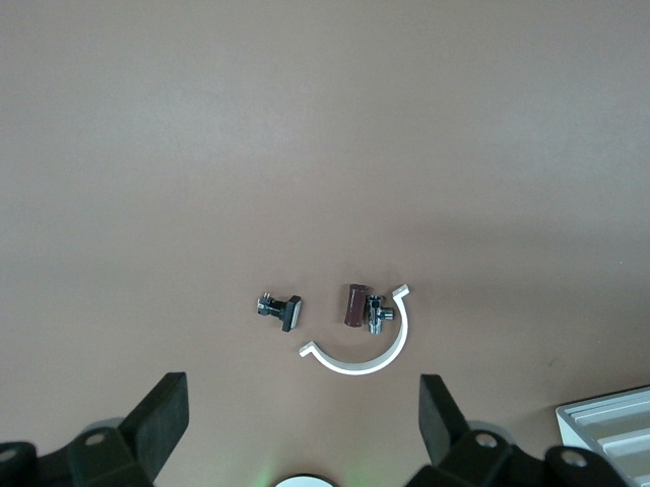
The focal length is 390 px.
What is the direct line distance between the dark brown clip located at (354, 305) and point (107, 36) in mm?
527 mm
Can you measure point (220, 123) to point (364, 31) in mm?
239 mm
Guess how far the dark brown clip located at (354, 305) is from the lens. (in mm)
592 mm
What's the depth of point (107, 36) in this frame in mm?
553 mm
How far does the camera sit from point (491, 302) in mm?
609 mm
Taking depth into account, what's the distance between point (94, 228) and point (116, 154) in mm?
121 mm
